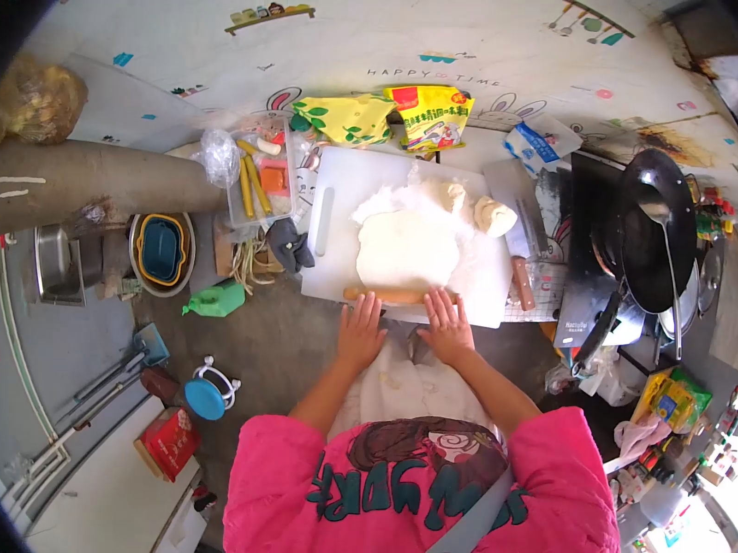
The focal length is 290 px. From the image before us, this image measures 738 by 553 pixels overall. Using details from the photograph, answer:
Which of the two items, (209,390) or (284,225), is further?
(209,390)

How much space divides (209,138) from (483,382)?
68.3 cm

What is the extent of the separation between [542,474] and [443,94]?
52.0 cm

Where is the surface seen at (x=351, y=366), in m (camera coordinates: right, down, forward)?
(-0.034, 0.167, 0.511)

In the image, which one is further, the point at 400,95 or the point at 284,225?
the point at 284,225

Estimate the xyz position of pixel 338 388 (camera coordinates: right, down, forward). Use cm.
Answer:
(-5.4, 19.1, 45.7)

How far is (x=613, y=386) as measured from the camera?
3.063 feet

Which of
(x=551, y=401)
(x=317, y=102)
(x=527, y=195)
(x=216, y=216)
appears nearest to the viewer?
(x=317, y=102)

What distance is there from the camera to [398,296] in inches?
22.71

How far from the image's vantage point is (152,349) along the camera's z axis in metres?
1.305

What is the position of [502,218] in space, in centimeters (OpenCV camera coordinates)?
(25.6, -11.5, 49.7)

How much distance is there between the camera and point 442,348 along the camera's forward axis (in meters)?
0.518

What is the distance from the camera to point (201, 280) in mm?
1046

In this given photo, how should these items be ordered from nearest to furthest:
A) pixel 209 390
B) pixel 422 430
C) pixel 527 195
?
pixel 422 430, pixel 527 195, pixel 209 390

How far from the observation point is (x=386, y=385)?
0.428m

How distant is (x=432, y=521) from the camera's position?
178mm

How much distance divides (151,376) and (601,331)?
7.178ft

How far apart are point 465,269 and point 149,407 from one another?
1966 mm

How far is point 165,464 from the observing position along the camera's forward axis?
111.8cm

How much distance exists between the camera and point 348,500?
209mm

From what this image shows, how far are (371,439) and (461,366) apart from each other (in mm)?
263

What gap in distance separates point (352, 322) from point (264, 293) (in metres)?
0.894

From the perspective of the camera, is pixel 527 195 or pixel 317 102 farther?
pixel 527 195
